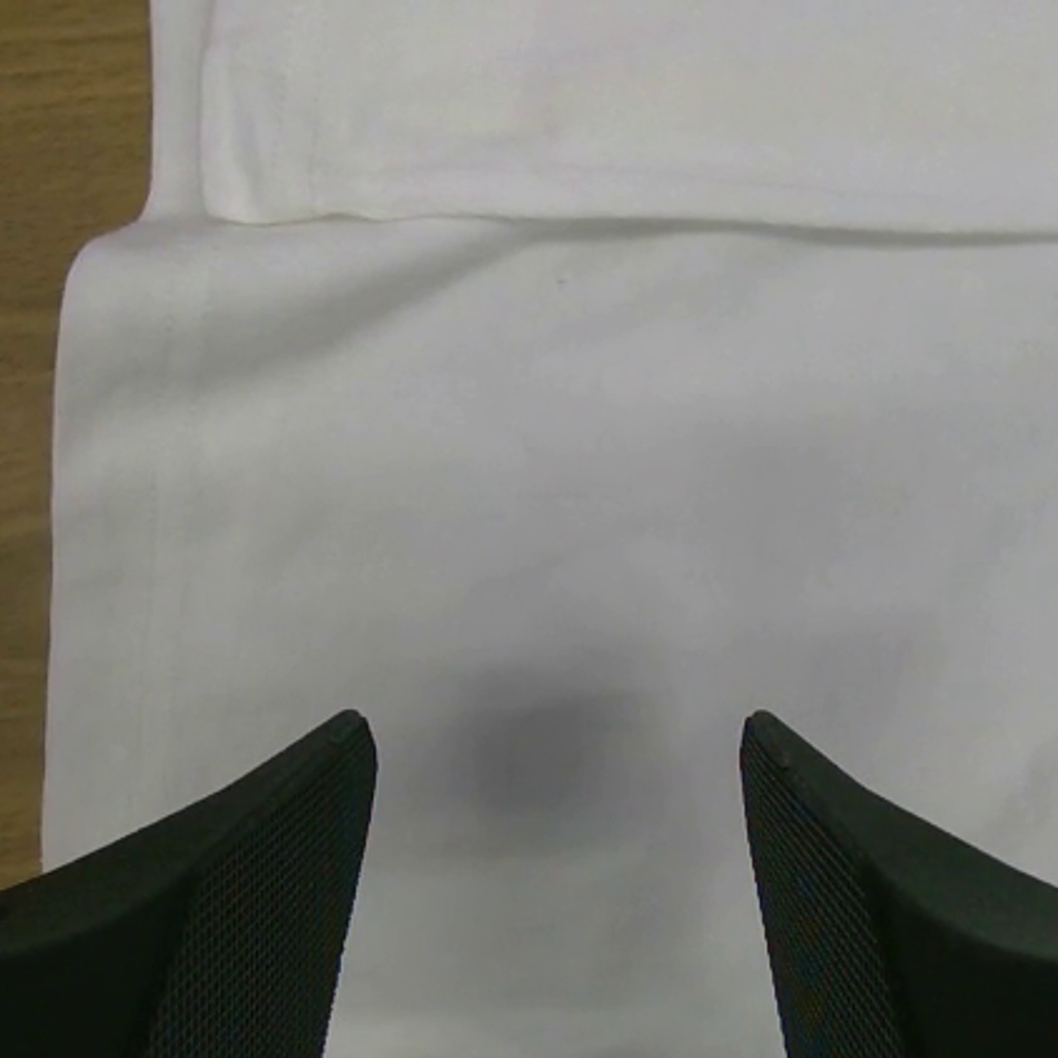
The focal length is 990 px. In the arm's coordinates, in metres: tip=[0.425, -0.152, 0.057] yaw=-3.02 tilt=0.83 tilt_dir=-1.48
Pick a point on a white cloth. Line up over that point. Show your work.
White cloth: pixel (550, 495)
Going straight down, the gripper lands at: (553, 702)
Gap right in the picture: about 0.000 m
Gap up in the picture: about 0.039 m
Picture right, in the arm's axes = (cos(yaw), sin(yaw)) = (cos(-3.02), sin(-3.02)) = (-0.993, -0.121)
Picture up, in the arm's axes = (-sin(yaw), cos(yaw)) = (0.121, -0.993)
Move = gap right * picture right + gap up * picture up = 0.000 * (-0.993, -0.121) + 0.039 * (0.121, -0.993) = (0.005, -0.039) m
Target = tip + move = (0.425, -0.152) + (0.005, -0.039) = (0.430, -0.191) m
Length of the move = sqrt(0.005^2 + (-0.039)^2) = 0.039 m
Lined up before moving (within 0.02 m)? 0.039 >= 0.02, so no
